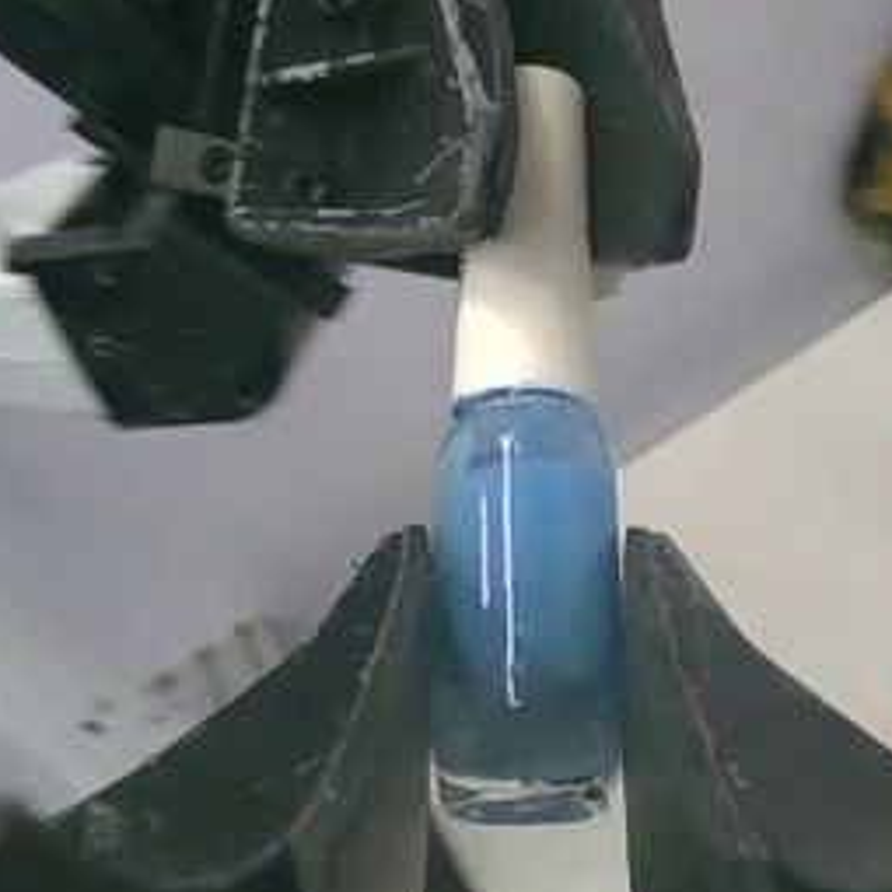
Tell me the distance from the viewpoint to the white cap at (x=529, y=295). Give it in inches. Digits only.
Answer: 6.1
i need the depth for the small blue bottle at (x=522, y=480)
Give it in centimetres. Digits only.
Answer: 13.9
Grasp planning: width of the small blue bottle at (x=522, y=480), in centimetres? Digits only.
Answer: 1.8
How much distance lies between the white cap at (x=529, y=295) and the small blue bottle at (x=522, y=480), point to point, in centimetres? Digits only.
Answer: 2.5
